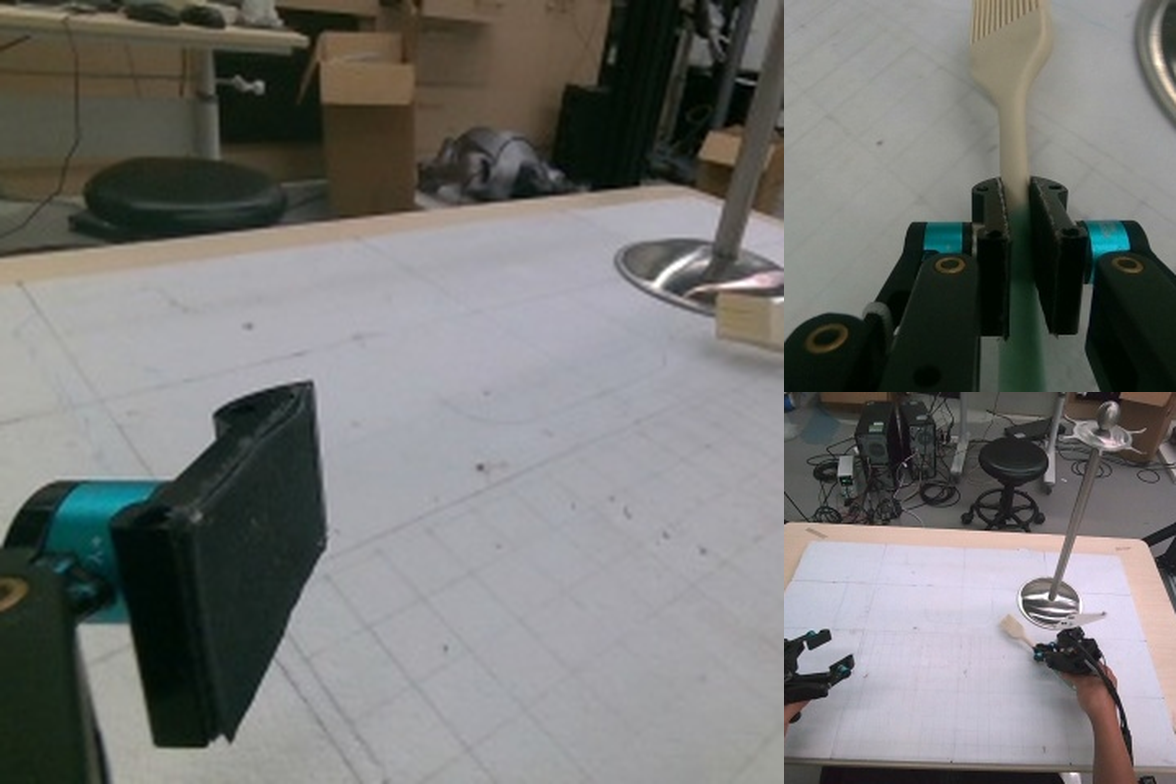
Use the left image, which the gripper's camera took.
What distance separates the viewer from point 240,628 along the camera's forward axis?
0.252 feet

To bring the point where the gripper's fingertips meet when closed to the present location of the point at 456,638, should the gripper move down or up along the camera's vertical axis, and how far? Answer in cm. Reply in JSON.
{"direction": "down", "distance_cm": 6.6}

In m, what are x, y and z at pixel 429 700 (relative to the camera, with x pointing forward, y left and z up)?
(0.192, -0.011, -0.083)

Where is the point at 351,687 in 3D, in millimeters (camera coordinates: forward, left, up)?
(196, 10, -80)

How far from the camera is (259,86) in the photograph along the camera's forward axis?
6.245ft

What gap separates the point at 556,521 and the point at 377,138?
2.217 m

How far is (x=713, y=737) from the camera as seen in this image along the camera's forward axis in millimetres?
181

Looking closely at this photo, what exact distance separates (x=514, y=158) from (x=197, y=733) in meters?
2.739

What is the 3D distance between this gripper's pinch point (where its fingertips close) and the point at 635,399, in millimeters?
239

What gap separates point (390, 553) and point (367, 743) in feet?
0.220

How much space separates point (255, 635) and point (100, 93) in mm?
2209

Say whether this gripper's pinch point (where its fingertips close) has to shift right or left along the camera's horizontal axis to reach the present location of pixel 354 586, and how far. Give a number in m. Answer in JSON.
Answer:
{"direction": "left", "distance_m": 0.039}

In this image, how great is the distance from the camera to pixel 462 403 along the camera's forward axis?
323mm

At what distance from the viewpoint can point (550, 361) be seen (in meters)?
0.362

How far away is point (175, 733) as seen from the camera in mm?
74

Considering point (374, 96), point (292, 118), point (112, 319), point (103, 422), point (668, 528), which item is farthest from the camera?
point (292, 118)

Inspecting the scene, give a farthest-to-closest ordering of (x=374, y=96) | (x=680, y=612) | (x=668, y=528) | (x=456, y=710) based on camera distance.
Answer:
1. (x=374, y=96)
2. (x=668, y=528)
3. (x=680, y=612)
4. (x=456, y=710)

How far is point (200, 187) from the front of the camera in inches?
49.22

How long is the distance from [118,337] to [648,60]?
1730 millimetres

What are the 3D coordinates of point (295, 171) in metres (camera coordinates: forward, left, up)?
(2.699, 0.340, 0.812)

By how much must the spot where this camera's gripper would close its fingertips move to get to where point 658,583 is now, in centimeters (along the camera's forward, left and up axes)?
(11.9, -6.2, -5.8)

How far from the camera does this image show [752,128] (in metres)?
0.429

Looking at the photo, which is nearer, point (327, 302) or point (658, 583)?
point (658, 583)

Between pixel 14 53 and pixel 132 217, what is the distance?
3.486ft

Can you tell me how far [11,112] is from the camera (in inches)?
71.65

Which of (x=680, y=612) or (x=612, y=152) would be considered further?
(x=612, y=152)

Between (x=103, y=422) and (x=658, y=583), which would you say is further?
(x=103, y=422)
